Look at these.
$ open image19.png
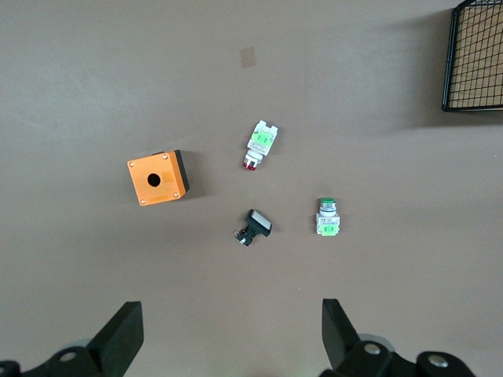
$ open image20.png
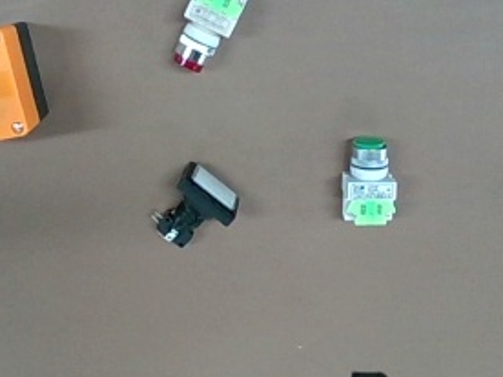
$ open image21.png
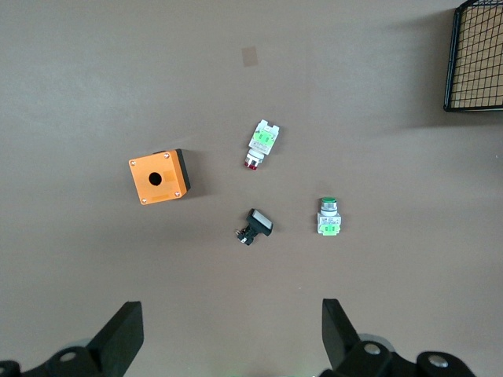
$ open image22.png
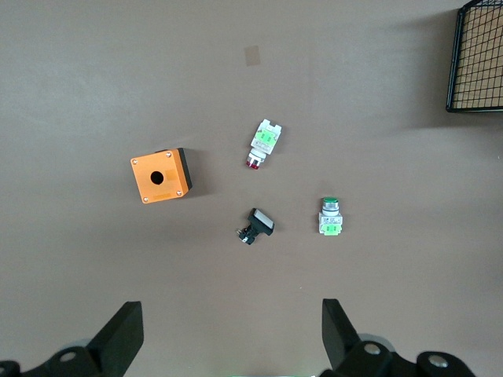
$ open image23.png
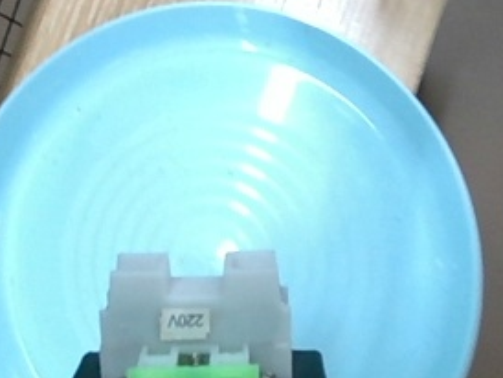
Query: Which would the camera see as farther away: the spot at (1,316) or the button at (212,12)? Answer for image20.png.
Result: spot at (1,316)
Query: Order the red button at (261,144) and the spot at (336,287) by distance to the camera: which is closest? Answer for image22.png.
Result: red button at (261,144)
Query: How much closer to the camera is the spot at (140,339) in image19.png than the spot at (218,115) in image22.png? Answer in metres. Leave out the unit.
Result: 0.381
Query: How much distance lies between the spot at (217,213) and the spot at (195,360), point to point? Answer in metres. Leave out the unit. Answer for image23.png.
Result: 0.131
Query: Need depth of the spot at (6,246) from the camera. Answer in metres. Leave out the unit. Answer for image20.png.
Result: 0.576
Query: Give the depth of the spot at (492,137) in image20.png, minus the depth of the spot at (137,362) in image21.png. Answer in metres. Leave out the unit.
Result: -0.090
